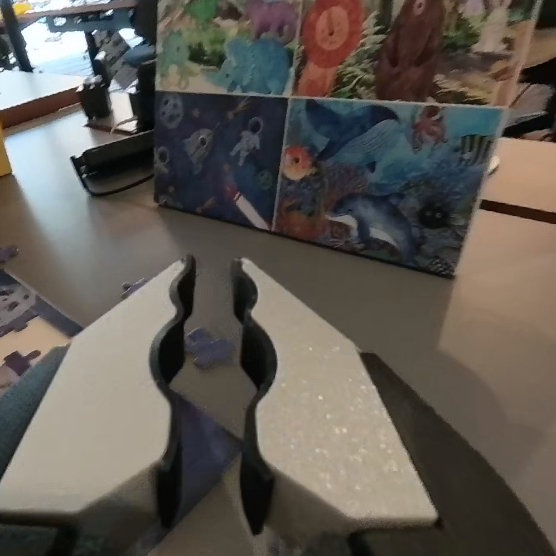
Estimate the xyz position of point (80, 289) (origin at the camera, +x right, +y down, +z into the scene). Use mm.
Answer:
(-166, 9, 350)

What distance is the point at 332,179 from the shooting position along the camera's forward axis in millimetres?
367

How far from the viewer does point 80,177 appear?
509mm

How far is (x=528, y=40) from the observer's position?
0.967 feet

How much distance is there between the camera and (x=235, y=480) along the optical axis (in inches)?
8.36

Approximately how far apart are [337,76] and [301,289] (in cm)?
15.8

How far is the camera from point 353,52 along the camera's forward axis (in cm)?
33.9

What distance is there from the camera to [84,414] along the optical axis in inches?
2.90

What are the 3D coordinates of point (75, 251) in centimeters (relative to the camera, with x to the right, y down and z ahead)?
(-19.5, -2.5, 40.2)

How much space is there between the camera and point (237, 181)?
1.352 ft

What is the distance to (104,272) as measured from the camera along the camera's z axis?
0.370 m

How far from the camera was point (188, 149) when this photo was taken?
1.419ft

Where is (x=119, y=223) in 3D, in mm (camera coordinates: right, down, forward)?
(-166, -55, 442)
